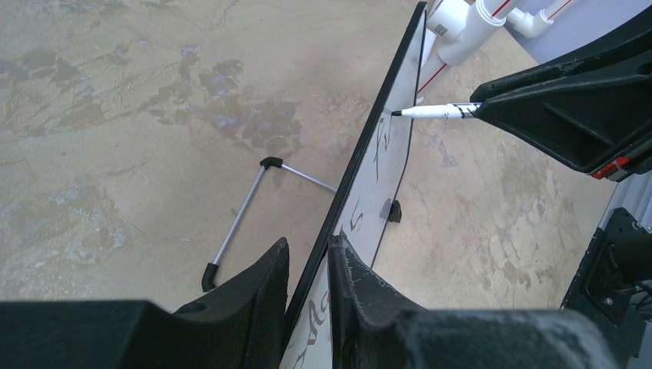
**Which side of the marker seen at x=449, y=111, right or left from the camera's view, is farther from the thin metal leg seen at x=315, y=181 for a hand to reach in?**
right

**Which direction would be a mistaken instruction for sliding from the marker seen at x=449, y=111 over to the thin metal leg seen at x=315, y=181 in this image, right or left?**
right

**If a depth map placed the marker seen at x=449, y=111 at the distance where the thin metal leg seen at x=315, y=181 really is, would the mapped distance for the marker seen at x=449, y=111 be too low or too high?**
too high

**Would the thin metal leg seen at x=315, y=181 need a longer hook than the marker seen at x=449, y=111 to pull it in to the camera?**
yes

